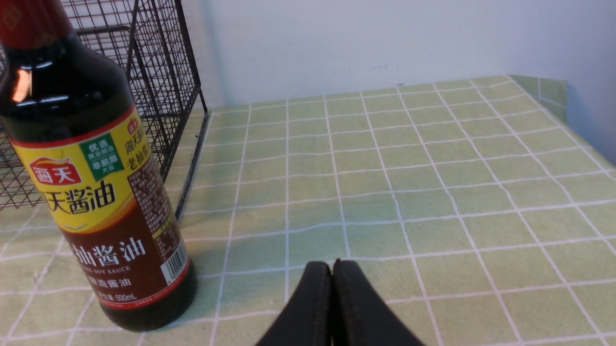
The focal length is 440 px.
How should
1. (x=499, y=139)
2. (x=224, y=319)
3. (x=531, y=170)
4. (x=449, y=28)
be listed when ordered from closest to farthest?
1. (x=224, y=319)
2. (x=531, y=170)
3. (x=499, y=139)
4. (x=449, y=28)

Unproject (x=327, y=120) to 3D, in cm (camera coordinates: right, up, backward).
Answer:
(1.2, 7.4, -53.2)

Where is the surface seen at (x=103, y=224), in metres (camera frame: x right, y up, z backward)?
(-0.119, -0.024, -0.244)

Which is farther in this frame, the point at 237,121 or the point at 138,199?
the point at 237,121

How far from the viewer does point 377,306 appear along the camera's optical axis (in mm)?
89

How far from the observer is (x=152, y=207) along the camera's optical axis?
265 millimetres

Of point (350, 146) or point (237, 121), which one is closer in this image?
point (350, 146)

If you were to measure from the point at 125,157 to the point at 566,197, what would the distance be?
1.118ft

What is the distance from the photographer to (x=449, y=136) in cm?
47.2

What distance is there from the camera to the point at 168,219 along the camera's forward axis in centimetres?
28.4

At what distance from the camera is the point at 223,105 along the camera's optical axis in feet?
1.96

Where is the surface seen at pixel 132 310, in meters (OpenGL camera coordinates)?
(-0.119, -0.084, -0.283)

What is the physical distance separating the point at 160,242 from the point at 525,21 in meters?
0.51

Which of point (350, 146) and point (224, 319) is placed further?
point (350, 146)

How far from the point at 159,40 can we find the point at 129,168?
267mm

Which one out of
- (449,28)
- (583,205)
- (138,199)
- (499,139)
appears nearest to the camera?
(138,199)

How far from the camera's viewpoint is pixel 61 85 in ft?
0.68

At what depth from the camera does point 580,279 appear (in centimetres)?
29.8

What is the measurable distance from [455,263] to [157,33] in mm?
364

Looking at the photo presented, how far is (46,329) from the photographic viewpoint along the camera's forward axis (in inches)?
12.17

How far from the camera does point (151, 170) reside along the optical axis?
26.0 cm

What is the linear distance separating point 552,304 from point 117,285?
0.904ft

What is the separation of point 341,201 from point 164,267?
0.17 m
